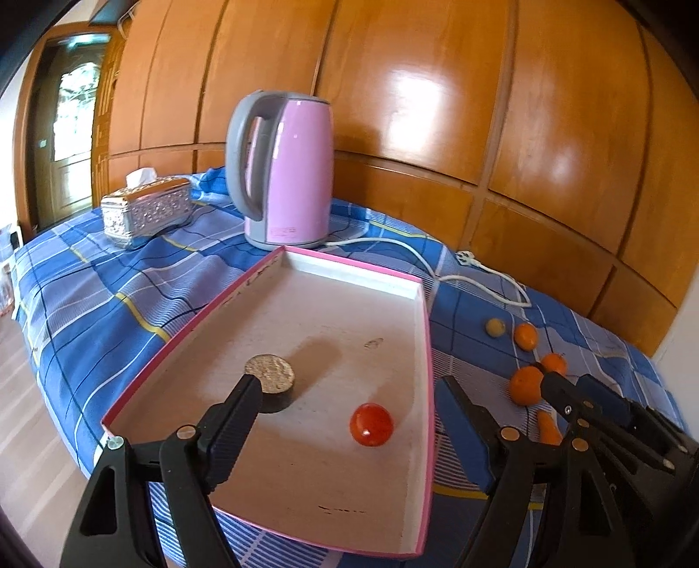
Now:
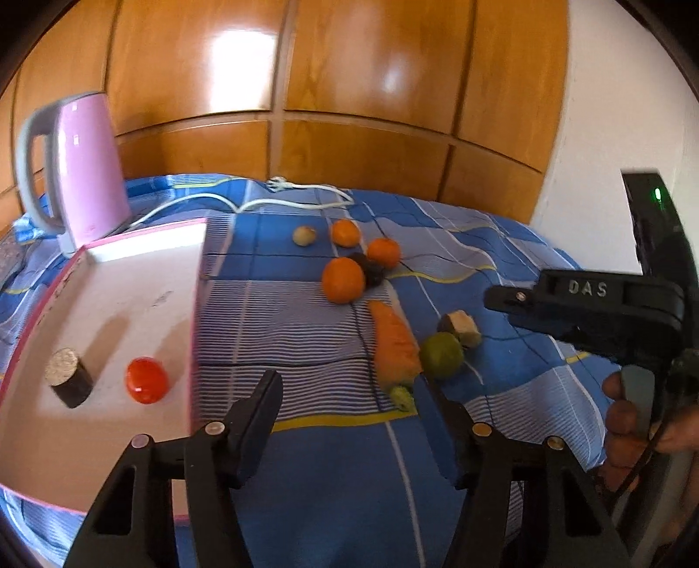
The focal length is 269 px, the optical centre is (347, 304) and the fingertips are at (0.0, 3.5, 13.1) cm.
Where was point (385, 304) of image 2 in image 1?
[551, 416]
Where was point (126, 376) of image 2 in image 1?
[354, 416]
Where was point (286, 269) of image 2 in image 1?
[479, 356]
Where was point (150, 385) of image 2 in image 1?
[380, 433]
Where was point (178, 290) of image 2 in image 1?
[392, 342]
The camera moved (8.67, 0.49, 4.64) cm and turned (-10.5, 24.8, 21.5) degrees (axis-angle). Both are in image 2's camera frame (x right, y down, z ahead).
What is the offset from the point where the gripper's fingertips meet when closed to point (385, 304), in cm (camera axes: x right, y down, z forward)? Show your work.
Match in image 1: (551, 416)
Lens distortion: too large to triangulate
Depth ≈ 22.7 cm
Right of the camera = (x - centre x) * depth / focal length = (385 - 347) * 22.7 / 269 = 3.2 cm
Down from the camera = (y - centre y) * depth / focal length = (304 - 304) * 22.7 / 269 = 0.0 cm
From the fingertips = (right, down, depth) - fingertips = (3.2, 0.0, 22.7) - (0.0, 3.5, 13.1) = (3.2, -3.5, 9.6) cm
Between the fingers? no
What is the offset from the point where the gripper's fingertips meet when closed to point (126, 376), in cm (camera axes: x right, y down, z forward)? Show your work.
Match in image 1: (354, 416)
Lens distortion: too large to triangulate
Depth ≈ 11.3 cm
Right of the camera ≈ -12.9 cm
Down from the camera ≈ 4.2 cm
From the fingertips = (right, down, depth) - fingertips = (-12.9, 4.2, 11.3) - (0.0, 3.5, 13.1) = (-12.9, 0.7, -1.8) cm
Between the fingers? no
